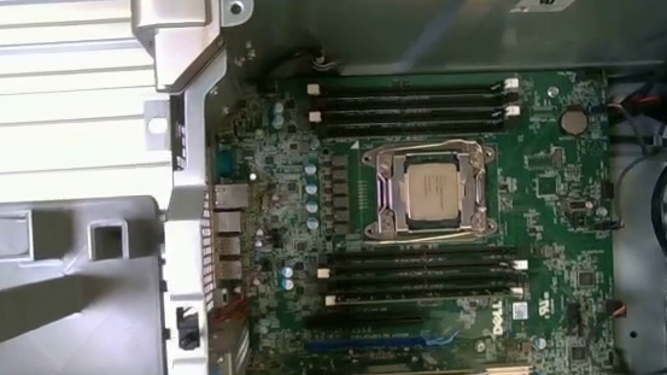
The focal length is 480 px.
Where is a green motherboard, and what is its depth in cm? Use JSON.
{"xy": [503, 221], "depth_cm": 36.5}
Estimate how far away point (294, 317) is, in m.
0.368
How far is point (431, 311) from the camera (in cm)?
36.7
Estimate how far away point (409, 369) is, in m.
0.304
